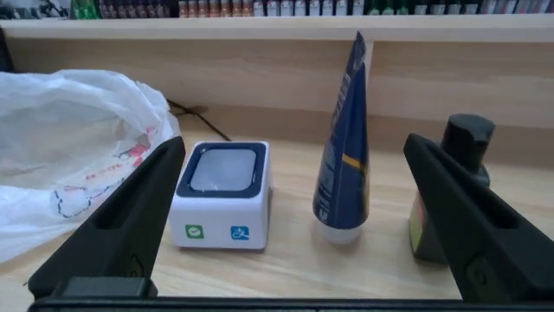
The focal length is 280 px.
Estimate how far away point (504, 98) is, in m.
0.477
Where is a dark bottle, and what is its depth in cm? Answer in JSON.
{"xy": [467, 142], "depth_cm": 21.2}
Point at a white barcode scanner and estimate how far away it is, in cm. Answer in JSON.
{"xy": [222, 196], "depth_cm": 28.0}
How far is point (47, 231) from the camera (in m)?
0.306
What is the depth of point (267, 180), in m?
0.318
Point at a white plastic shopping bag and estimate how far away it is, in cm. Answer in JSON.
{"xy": [69, 147], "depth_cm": 48.5}
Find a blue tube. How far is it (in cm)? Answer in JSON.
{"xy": [344, 147], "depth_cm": 22.5}
